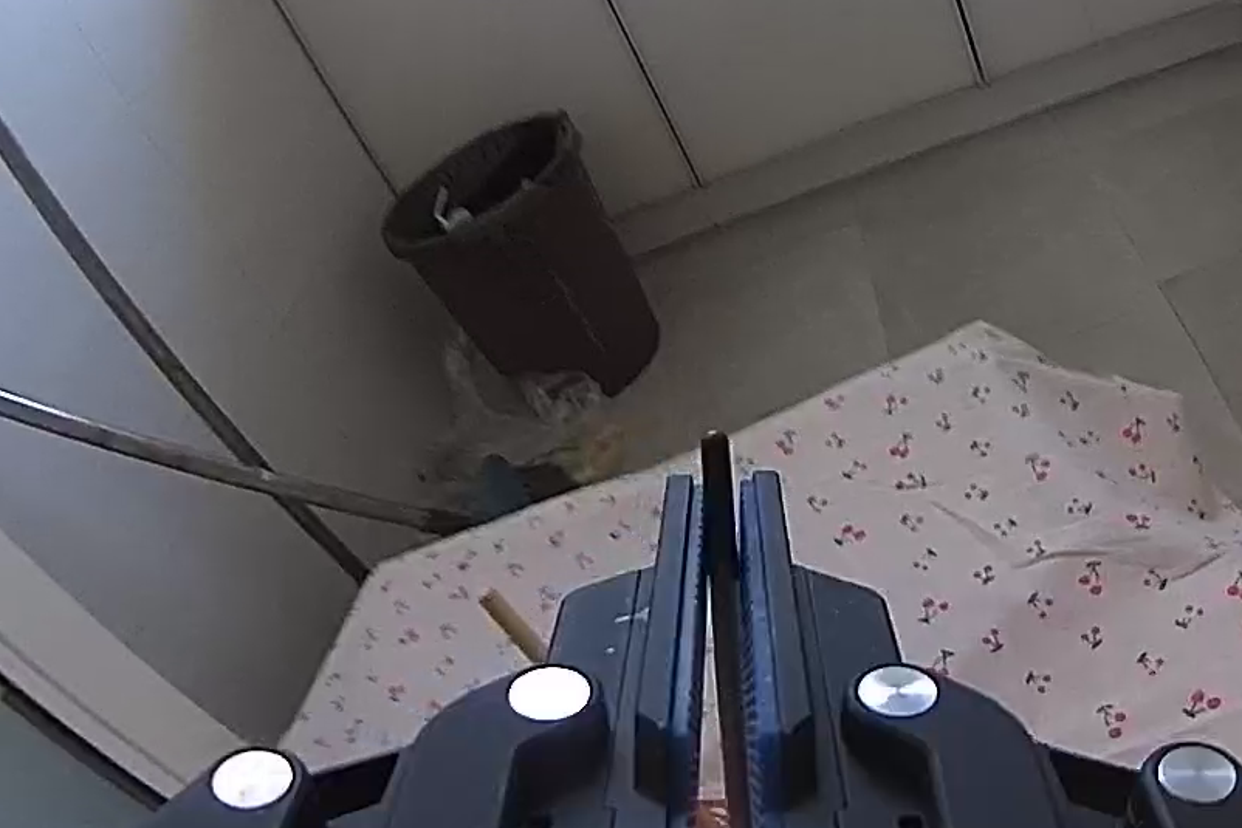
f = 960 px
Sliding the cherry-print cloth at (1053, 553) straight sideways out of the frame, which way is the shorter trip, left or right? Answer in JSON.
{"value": "right"}
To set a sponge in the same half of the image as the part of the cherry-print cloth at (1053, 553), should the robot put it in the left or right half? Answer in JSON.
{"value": "right"}
